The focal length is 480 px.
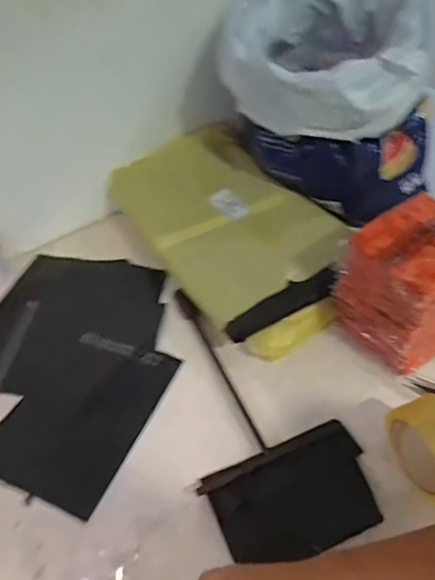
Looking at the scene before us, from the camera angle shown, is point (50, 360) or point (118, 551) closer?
point (118, 551)

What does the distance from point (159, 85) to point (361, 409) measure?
0.98 m

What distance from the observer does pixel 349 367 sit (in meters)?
0.62

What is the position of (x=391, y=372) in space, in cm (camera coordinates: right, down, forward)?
(22.6, 10.7, 60.1)

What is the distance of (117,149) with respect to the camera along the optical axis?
1.36 m

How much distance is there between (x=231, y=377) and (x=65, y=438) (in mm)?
262

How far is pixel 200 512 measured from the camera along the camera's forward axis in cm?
51.6

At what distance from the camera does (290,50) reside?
2.607ft

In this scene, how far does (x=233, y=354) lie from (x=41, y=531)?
30.6 cm

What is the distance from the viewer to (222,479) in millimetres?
523

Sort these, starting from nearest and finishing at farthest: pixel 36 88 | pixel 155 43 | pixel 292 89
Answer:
pixel 292 89, pixel 155 43, pixel 36 88

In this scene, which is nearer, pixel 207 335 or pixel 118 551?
pixel 118 551

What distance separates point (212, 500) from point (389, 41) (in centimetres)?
64.8

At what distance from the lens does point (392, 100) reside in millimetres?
614

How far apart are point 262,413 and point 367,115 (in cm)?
41.0

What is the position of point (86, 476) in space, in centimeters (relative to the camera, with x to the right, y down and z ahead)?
(-18.6, 26.7, 67.8)

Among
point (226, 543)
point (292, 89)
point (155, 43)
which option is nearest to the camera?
point (226, 543)

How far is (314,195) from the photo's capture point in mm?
762

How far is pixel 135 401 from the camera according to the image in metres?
0.71

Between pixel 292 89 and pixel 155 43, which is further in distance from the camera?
pixel 155 43

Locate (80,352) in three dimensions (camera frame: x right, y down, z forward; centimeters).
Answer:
(-19.7, 9.1, 70.0)

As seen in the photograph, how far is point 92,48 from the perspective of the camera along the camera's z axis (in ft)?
4.08

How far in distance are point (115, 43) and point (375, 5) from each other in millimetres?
682
